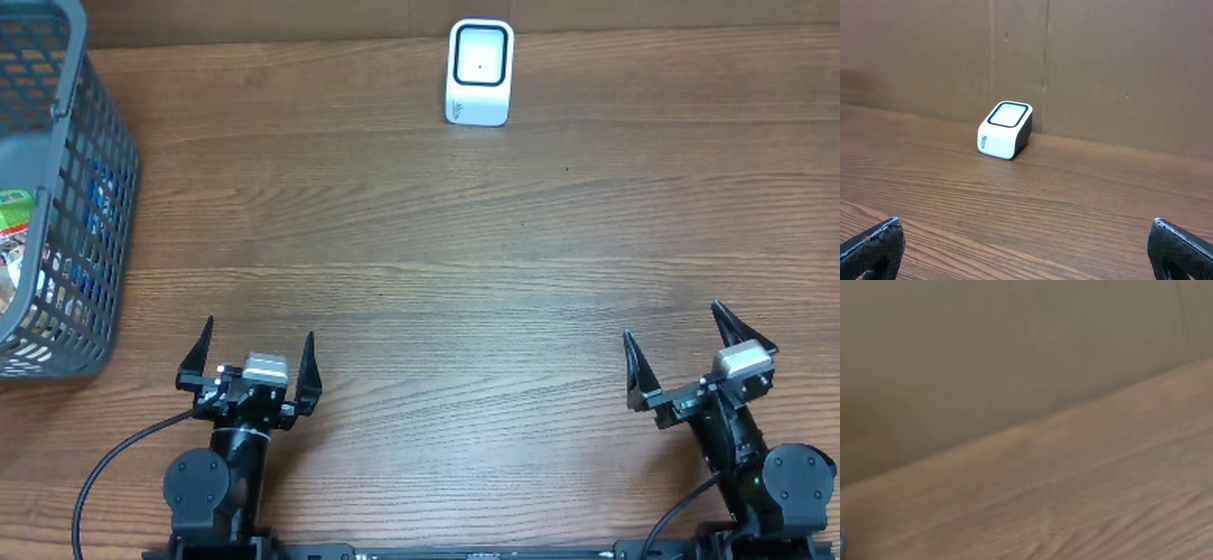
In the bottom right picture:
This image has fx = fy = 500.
| the point at (1197, 376) distance from lens | 572mm |
| the point at (919, 381) distance from lens | 643mm |
| the point at (872, 545) distance from lens | 513mm |
| the point at (1183, 456) distance from lens | 441mm |
| the point at (1023, 302) distance from lens | 601mm |
| the point at (890, 309) distance from lens | 611mm |
| distance from camera to the point at (909, 466) | 665mm |
